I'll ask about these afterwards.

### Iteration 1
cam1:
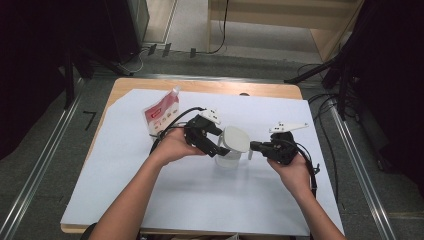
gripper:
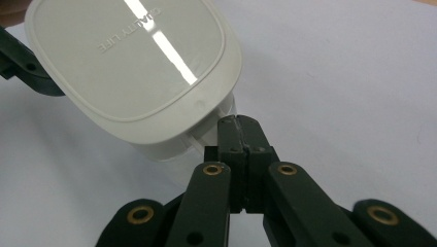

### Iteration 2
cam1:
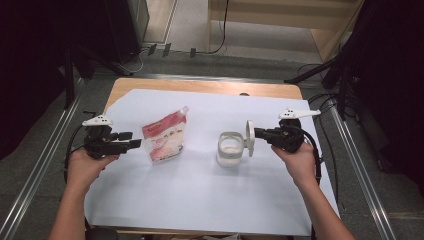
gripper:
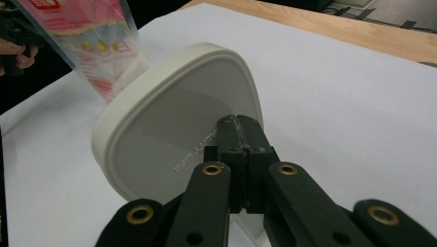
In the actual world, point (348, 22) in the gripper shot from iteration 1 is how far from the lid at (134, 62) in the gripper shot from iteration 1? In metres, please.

0.257 metres

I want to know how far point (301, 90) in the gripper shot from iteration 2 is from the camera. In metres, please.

0.291 metres

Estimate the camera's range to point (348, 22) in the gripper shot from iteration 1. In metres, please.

0.252 metres

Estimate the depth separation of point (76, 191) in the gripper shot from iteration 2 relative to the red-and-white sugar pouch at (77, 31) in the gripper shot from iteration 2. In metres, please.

0.046 metres

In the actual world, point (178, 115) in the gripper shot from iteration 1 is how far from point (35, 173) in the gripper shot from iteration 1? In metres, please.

0.233 metres

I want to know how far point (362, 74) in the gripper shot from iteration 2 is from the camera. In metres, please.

0.280 metres

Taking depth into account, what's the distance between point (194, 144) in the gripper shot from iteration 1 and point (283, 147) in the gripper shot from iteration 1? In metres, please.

0.114 metres

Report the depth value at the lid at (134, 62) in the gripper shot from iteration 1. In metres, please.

0.097 metres

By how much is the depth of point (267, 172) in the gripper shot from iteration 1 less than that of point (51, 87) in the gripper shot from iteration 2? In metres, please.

0.410 metres

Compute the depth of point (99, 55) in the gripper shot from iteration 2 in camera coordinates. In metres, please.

0.264 metres

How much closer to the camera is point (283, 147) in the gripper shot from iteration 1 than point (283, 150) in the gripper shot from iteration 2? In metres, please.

0.054 metres

